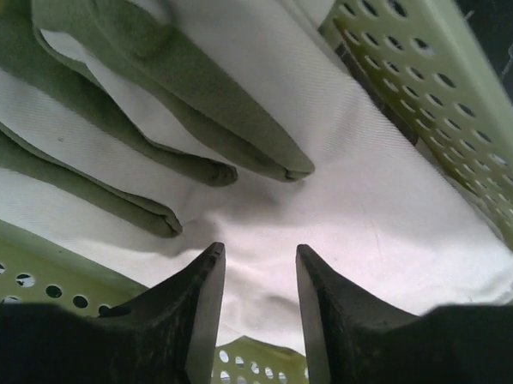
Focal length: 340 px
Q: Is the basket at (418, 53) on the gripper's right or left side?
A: Right.
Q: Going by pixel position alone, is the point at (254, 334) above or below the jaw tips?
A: Below.
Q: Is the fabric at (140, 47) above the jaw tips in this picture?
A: Yes.
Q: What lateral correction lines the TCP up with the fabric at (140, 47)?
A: Left: 2.7 cm.
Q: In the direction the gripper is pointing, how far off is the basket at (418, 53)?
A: 1.9 cm.
